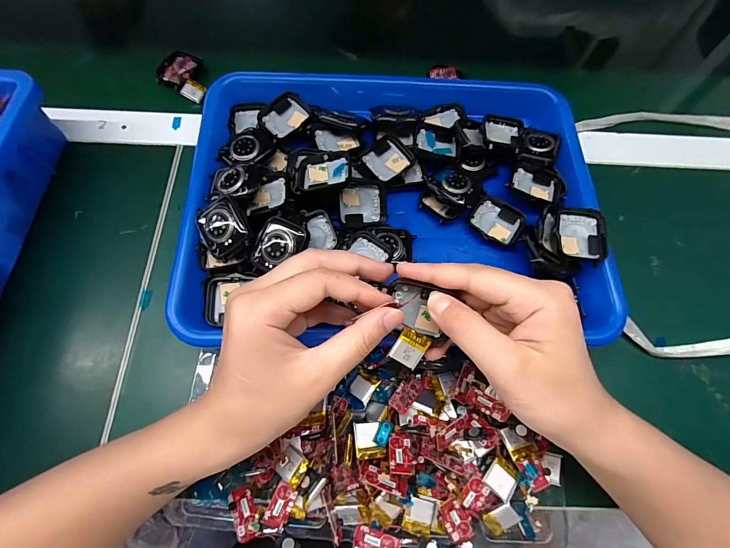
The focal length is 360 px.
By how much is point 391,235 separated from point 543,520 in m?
0.226

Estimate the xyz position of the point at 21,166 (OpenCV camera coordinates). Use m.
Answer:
(-0.274, -0.086, 0.285)

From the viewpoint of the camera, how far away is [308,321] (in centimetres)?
22.7

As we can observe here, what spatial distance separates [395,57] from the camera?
1.067 m

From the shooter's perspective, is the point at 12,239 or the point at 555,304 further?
the point at 12,239

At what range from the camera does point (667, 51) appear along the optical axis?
74.6cm

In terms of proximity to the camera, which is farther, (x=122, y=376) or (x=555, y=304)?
(x=122, y=376)

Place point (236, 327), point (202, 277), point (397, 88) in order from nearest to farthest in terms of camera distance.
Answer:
point (236, 327) < point (202, 277) < point (397, 88)

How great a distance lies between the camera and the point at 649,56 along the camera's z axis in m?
0.756

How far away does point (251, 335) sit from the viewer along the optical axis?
0.170 metres

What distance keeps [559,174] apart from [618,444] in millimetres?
220

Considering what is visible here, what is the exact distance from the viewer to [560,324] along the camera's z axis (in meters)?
0.174

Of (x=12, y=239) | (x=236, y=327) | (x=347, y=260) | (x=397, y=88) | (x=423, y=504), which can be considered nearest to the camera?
(x=236, y=327)

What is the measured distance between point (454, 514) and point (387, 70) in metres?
1.156

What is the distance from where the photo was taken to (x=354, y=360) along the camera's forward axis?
18.4 centimetres

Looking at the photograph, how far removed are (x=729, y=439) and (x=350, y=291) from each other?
31.5 cm

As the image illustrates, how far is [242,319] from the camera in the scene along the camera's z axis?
17.1 cm

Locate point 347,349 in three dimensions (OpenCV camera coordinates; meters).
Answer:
(-0.009, 0.038, 0.182)

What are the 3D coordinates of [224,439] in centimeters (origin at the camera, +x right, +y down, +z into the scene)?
(-7.1, 8.3, 18.0)

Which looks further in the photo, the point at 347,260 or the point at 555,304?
the point at 347,260

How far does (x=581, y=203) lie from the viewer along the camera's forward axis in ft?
0.975

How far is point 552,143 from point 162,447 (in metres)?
0.362

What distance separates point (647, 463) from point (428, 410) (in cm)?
12.2
